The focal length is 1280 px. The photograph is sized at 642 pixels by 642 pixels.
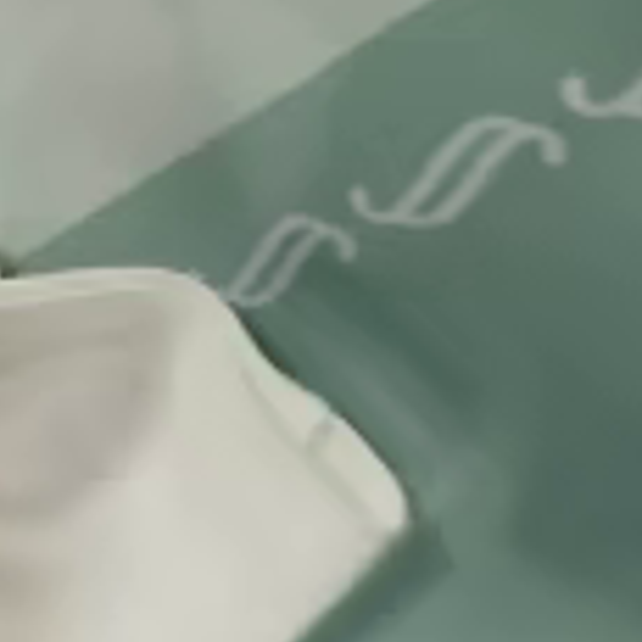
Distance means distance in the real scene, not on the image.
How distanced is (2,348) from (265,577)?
6.0 cm

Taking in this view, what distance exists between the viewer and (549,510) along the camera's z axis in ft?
0.57

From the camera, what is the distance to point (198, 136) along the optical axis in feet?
0.62

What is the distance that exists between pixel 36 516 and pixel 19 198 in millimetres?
61

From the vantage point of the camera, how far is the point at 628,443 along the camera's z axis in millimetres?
164

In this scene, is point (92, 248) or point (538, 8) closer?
point (538, 8)

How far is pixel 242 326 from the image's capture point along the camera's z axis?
0.653ft

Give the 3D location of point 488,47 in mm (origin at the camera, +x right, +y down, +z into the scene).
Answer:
(20, -32, 157)

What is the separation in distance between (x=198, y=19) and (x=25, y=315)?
0.06m

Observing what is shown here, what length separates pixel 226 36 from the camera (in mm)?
181

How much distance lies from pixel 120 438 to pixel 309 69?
7.9 centimetres

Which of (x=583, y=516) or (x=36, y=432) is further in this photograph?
(x=36, y=432)

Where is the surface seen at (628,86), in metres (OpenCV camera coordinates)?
(0.035, -0.026, 0.148)

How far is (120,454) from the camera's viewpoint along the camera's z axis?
0.22m

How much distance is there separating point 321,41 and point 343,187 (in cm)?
1.9

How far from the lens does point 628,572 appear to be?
17.1 cm

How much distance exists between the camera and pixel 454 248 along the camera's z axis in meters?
0.17

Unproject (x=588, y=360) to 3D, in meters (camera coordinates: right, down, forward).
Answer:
(0.034, 0.005, 0.163)

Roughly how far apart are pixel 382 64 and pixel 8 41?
0.07 m

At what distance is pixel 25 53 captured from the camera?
20.5 centimetres
